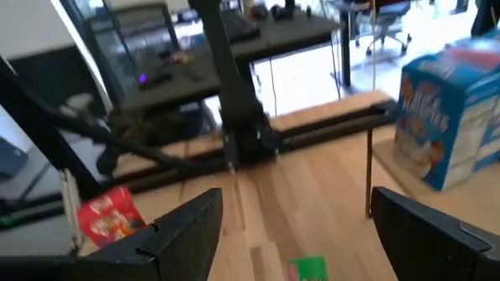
The side offset from the fingertips to the red cereal box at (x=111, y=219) works out to 26.1 centimeters left.
